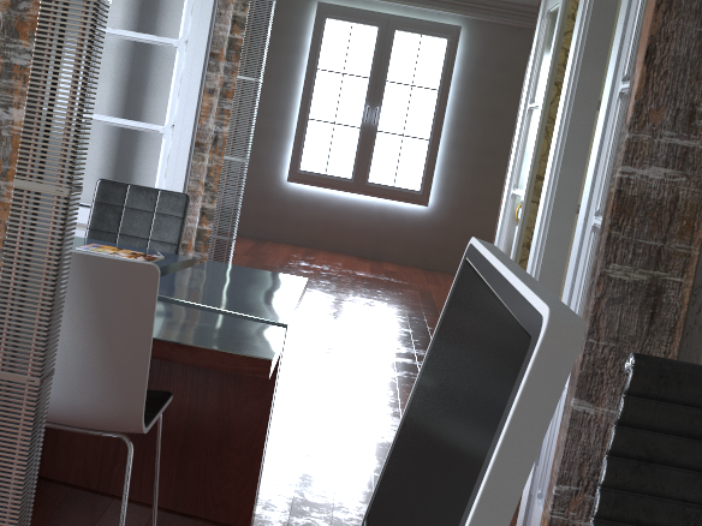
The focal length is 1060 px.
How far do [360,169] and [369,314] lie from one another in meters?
3.84

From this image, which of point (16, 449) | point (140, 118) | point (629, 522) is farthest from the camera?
point (140, 118)

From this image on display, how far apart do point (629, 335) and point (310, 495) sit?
204 centimetres

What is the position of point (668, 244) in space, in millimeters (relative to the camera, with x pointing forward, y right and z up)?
(2041, 604, 36)

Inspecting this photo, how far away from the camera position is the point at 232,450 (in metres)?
3.40

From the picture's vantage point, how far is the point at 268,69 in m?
11.7

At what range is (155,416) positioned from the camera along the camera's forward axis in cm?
287

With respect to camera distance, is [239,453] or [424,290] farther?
[424,290]

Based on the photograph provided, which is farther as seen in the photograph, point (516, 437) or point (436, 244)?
point (436, 244)

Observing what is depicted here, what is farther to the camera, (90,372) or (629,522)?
(90,372)

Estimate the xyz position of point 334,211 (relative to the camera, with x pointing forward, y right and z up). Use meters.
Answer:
(11.84, -0.18, 0.57)

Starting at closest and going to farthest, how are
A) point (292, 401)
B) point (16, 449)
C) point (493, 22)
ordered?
point (16, 449), point (292, 401), point (493, 22)

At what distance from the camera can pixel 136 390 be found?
2627 mm

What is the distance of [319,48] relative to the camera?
1153 centimetres

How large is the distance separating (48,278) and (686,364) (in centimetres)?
123

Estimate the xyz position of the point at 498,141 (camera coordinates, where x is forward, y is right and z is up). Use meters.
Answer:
(11.73, 1.62, 1.34)

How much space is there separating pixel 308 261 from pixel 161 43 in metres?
5.55

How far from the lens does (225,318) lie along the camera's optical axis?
337 cm

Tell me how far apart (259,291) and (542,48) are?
215cm

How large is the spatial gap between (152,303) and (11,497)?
1.87 feet

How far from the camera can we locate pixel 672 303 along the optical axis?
6.74ft

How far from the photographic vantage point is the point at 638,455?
177cm

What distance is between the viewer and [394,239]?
11870 mm
